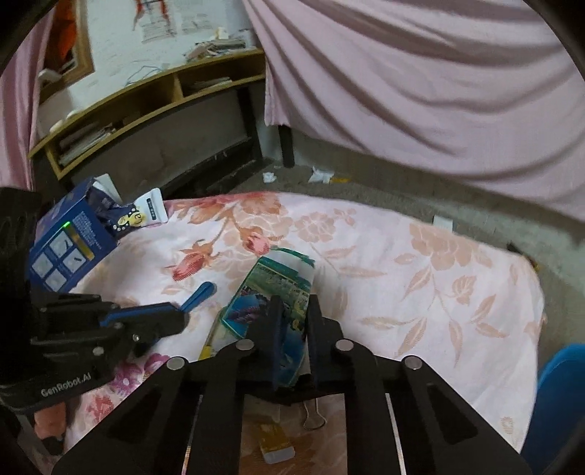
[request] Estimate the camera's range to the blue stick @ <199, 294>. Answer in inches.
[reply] The depth is 5.9 in.
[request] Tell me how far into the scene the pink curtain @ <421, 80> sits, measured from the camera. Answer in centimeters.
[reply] About 51.6 cm from the camera.
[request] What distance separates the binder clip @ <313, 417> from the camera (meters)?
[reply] That's 0.092 m.
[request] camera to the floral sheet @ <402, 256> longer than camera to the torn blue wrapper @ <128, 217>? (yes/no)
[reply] no
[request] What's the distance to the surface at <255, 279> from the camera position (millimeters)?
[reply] The depth is 129 mm.
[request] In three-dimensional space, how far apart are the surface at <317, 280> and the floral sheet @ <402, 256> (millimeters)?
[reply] It comes to 65 mm.
